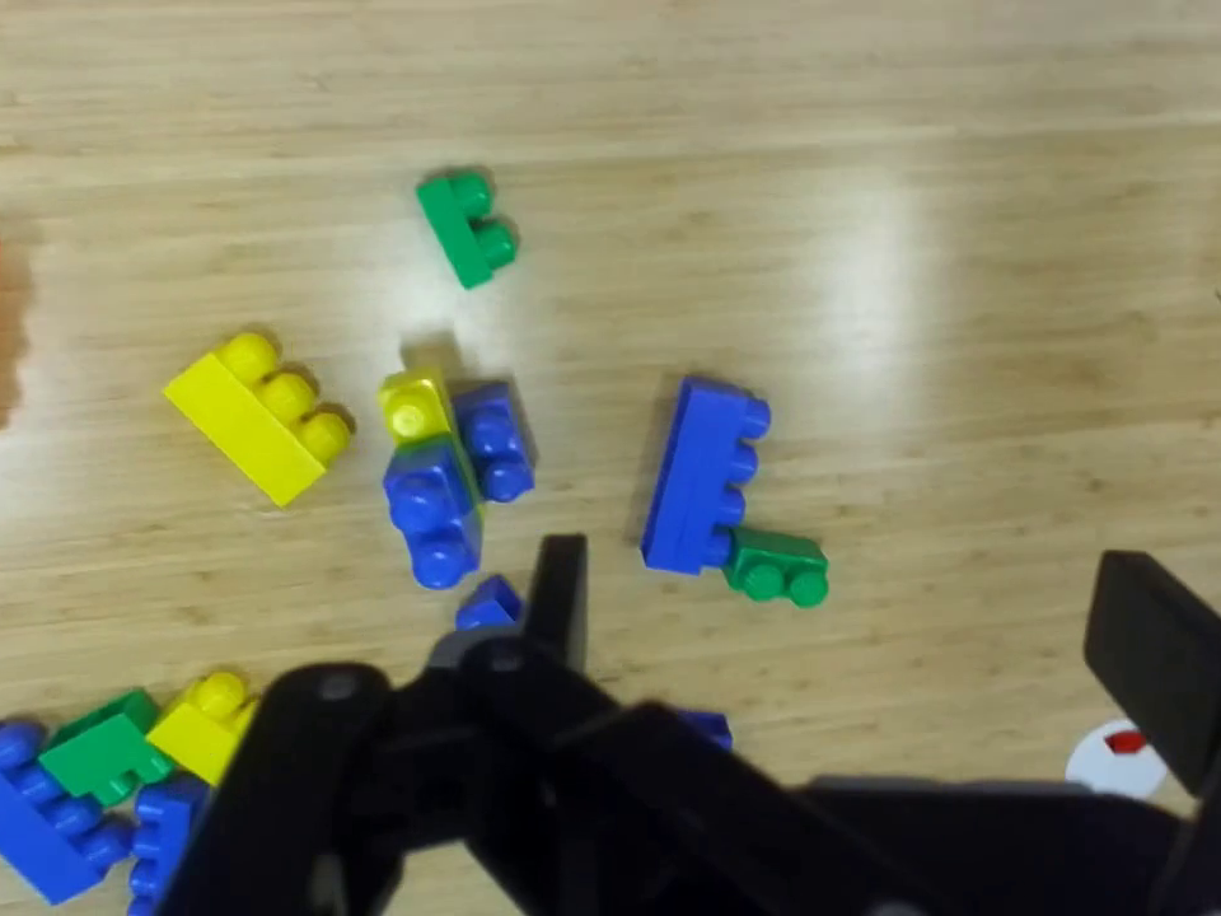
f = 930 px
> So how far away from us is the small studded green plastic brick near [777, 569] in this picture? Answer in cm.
Somewhere near 61.3 cm.
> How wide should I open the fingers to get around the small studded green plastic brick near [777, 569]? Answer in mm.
roughly 63 mm
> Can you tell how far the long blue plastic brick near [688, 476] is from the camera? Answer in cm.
About 60.0 cm from the camera.
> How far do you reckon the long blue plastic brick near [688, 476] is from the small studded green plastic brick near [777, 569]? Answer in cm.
About 8.6 cm.
